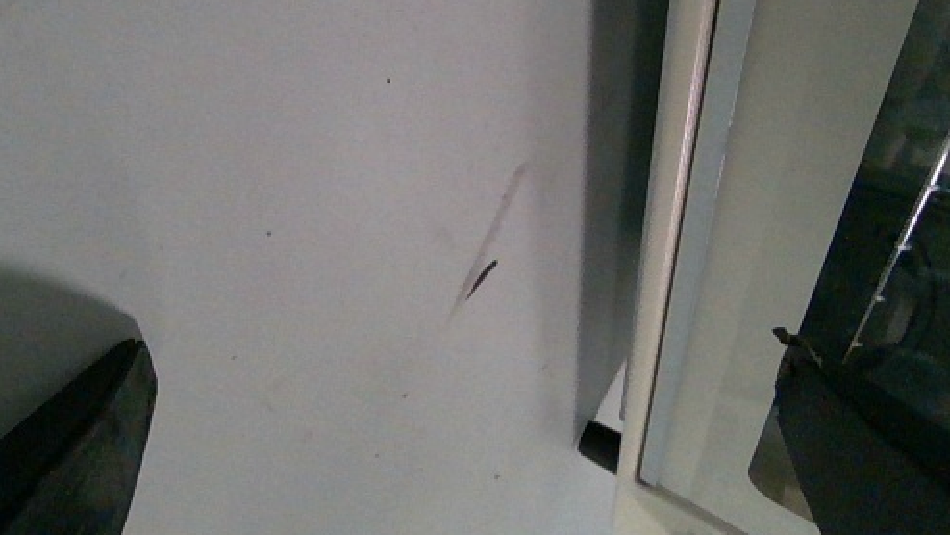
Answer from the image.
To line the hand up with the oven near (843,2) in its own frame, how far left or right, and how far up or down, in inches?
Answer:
You'd move 3.1 in right and 1.1 in up.
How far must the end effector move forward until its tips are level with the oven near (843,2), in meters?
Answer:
Looks like 0.065 m.
